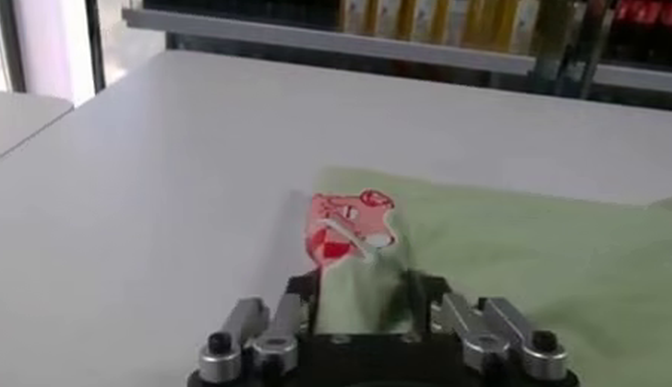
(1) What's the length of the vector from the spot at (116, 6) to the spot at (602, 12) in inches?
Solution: 57 inches
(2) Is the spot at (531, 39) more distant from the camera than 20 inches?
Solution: yes
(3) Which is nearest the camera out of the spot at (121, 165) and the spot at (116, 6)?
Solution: the spot at (121, 165)
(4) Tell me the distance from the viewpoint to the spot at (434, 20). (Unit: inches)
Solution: 41 inches
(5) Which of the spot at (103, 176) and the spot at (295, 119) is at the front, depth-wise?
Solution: the spot at (103, 176)
